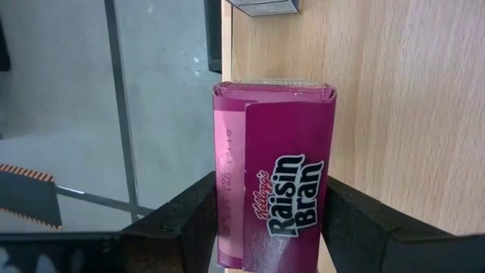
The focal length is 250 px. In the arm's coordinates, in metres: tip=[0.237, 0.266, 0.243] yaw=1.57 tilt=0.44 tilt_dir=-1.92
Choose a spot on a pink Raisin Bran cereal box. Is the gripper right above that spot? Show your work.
Pink Raisin Bran cereal box: pixel (276, 174)
Spot straight below the gripper: (267, 181)
Gap right in the picture ~ 0.011 m
Gap up in the picture ~ 0.014 m
Picture right, in the arm's axes = (cos(yaw), sin(yaw)) = (cos(1.57), sin(1.57)) = (0.001, 1.000)
Picture up, in the arm's axes = (-sin(yaw), cos(yaw)) = (-1.000, 0.001)
Move = gap right * picture right + gap up * picture up = 0.011 * (0.001, 1.000) + 0.014 * (-1.000, 0.001) = (-0.014, 0.011) m
Target = tip + move = (0.237, 0.266) + (-0.014, 0.011) = (0.223, 0.277) m
Distance to move = sqrt((-0.014)**2 + 0.011**2) = 0.018 m
Lined up (within 0.02 m)? 0.018 < 0.02, so yes
